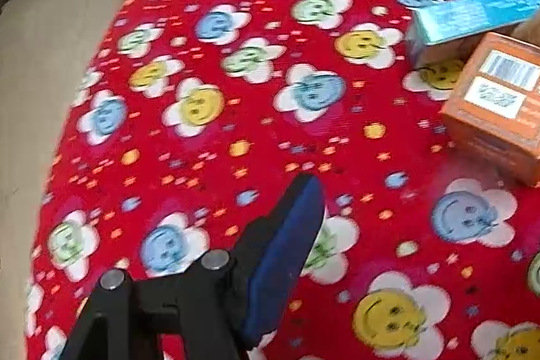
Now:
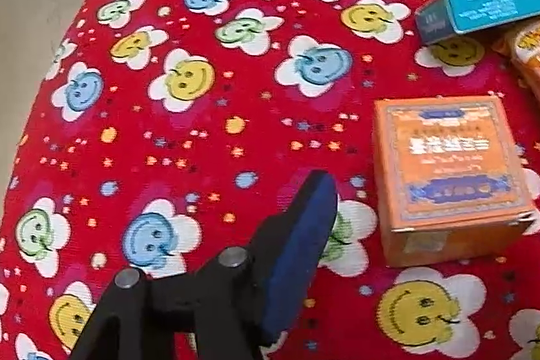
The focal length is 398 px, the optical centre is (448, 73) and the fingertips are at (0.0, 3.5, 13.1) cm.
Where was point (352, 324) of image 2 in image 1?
[331, 326]
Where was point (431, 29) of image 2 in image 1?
[414, 50]
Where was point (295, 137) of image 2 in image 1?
[291, 159]
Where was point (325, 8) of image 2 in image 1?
[323, 35]
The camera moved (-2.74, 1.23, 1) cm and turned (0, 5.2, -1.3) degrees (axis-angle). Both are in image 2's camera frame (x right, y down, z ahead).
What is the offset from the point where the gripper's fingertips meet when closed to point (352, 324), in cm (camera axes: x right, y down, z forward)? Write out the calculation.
In image 1: (331, 326)
Lens distortion: too large to triangulate
Depth ~ 11.7 cm
Right of the camera ~ -3.4 cm
Down from the camera ~ 8.8 cm
Offset = (right, down, depth) - fingertips = (-3.4, 8.8, 11.7) - (0.0, 3.5, 13.1) = (-3.4, 5.3, -1.4) cm
Would closing now pinch that exact spot? no
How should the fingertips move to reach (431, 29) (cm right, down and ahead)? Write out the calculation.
In image 1: (414, 50)
Lens distortion: small
Corrected for the turn = (414, 50) rotated by (0, -5.2, 1.3) degrees = (378, 49)
Disparity in x = 378 - 431 = -53 px
Pixels from centre = 378 - 448 = -70 px
Depth = (focal length * move right - pixels from centre * move ahead) / disparity = (398 * (-2.74) - (-70) * 1) / (-53) = (-1090.52 - (-70)) / (-53) = -1020.52 / (-53) = 19.3 cm
Right of the camera = (x - centre x) * depth / focal length = (431 - 448) * 19.3 / 398 = -0.8 cm
Down from the camera = (y - centre y) * depth / focal length = (29 - 73) * 19.3 / 398 = -2.1 cm
Offset = (right, down, depth) - fingertips = (-0.8, -2.1, 19.3) - (0.0, 3.5, 13.1) = (-0.8, -5.6, 6.2) cm
Would closing now pinch that exact spot? no
